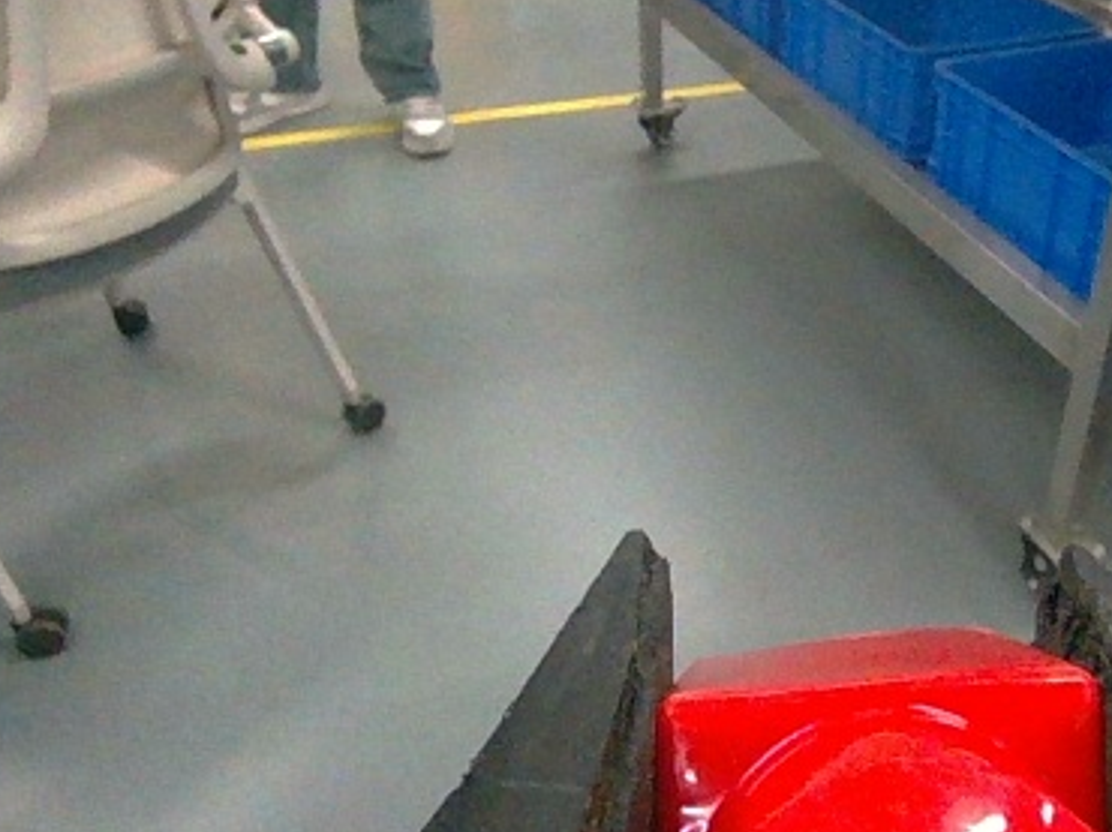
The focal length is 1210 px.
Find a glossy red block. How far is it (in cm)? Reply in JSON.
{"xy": [888, 806], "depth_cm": 7.1}
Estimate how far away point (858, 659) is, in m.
0.083
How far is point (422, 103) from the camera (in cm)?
257.7
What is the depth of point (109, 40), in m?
1.222
